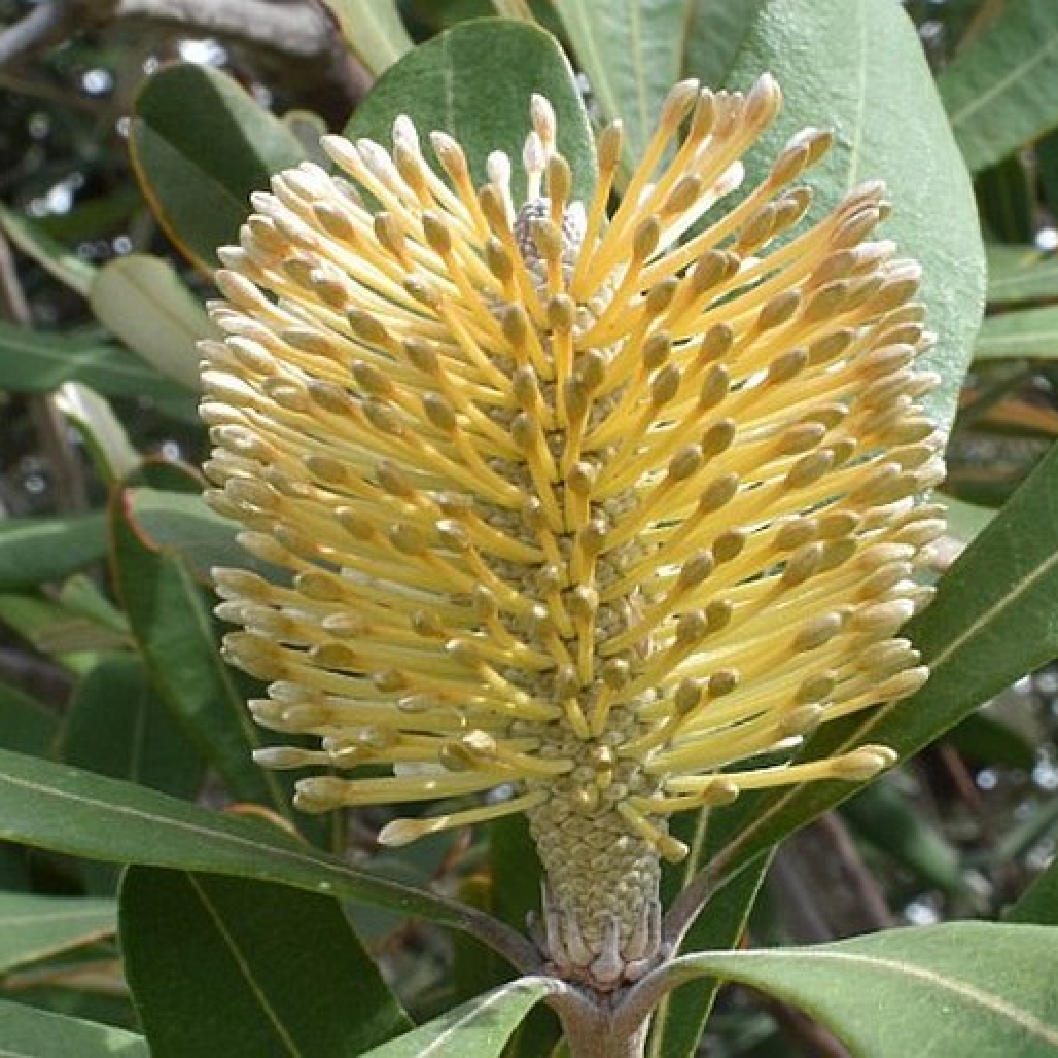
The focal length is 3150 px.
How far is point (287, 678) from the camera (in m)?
0.351
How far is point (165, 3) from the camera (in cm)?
49.5
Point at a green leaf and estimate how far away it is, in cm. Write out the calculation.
Pixel: (188, 657)
Opposite edges: (114, 501), (287, 814)
Size in pixels = √((287 - 114)² + (814 - 501)²) = 358 px
True size ≈ 5.2 cm
Distance from the camera = focal length × true size / size in pixels = 3150 × 5.2 / 358 = 45.8 cm
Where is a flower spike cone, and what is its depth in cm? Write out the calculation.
Pixel: (573, 490)
Opposite edges: (542, 101), (573, 978)
Size in pixels = √((573 - 542)² + (978 - 101)²) = 878 px
True size ≈ 9.7 cm
Distance from the camera = focal length × true size / size in pixels = 3150 × 9.7 / 878 = 34.8 cm
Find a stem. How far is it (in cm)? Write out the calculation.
Pixel: (604, 1024)
Opposite edges: (548, 1003), (649, 1032)
Size in pixels = √((649 - 548)² + (1032 - 1003)²) = 105 px
True size ≈ 1.2 cm
Distance from the camera = focal length × true size / size in pixels = 3150 × 1.2 / 105 = 36.0 cm
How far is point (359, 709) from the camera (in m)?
0.346
